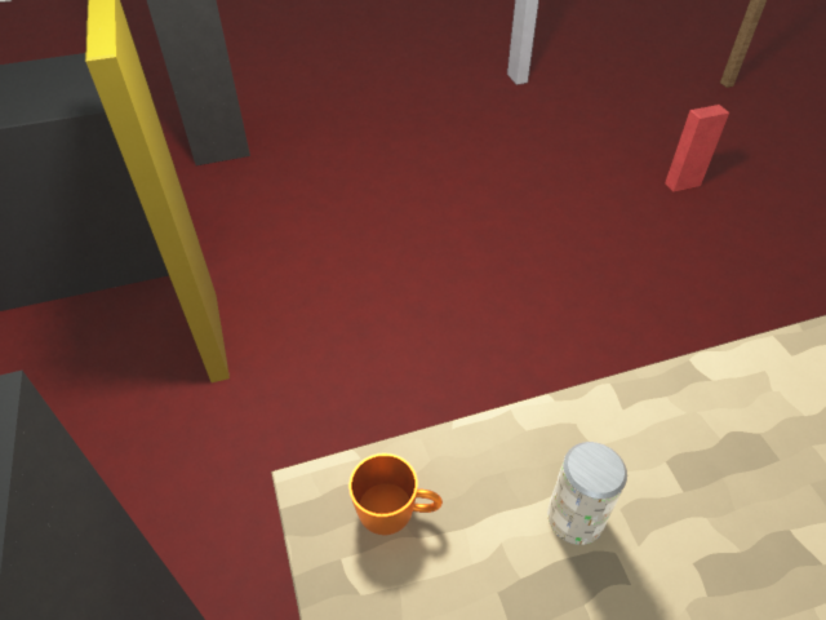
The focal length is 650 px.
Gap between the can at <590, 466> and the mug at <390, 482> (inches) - 5 inches
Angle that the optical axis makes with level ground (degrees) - 47 deg
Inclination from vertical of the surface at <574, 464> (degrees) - 88 deg
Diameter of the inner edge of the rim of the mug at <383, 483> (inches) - 3 inches
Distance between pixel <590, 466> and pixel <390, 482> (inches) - 10 inches
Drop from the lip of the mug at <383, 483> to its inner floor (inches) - 2 inches
